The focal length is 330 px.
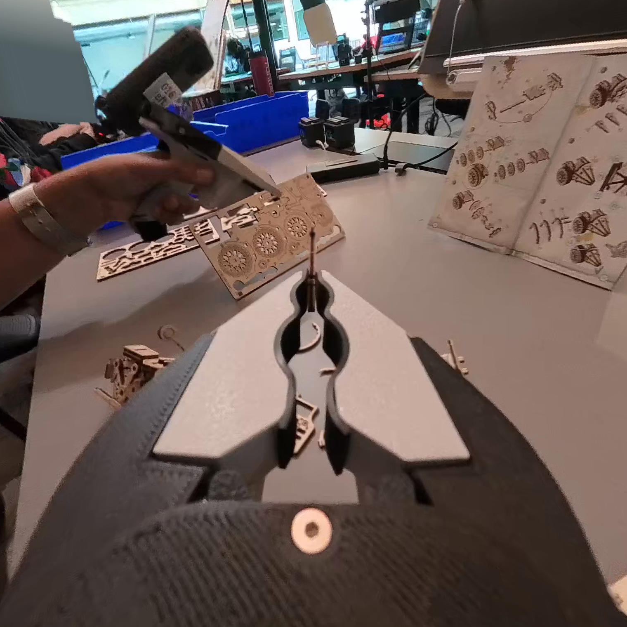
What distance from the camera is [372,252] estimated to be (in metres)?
0.371

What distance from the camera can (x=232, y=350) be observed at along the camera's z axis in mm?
90

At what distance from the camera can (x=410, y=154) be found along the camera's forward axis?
62.4 centimetres

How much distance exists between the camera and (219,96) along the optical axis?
3.250 ft

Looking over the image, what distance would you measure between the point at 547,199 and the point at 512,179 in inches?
1.41

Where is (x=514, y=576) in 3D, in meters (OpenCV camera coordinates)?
(0.027, 0.036, 0.047)

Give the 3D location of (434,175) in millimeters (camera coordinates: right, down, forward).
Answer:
(195, -222, 521)

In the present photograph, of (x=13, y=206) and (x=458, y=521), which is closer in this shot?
(x=458, y=521)

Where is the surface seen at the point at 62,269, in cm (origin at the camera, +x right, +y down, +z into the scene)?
(-35.9, -6.6, 47.6)

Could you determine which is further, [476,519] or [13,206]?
[13,206]

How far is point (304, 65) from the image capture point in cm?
387.4

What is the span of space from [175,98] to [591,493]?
45.2 centimetres

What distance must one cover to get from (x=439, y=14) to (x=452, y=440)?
49.7 centimetres

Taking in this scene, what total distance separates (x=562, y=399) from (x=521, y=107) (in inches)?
10.06

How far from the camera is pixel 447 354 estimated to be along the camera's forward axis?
0.240 metres

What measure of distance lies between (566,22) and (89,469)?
17.35 inches

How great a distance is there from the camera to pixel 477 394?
0.078m

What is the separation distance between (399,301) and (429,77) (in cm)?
30.4

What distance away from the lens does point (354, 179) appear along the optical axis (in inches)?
22.54

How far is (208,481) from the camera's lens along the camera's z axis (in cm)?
6.2
